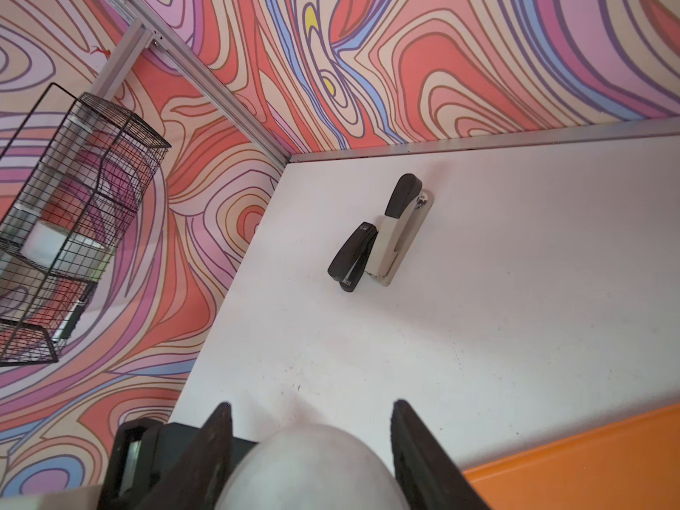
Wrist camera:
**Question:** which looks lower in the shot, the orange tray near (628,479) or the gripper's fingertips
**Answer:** The orange tray near (628,479).

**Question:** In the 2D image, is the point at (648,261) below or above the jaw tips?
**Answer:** Above.

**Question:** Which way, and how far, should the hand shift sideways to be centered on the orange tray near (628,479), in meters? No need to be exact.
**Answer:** Right: 0.25 meters.

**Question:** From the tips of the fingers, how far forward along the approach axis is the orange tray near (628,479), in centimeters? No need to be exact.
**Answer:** 7 centimeters.

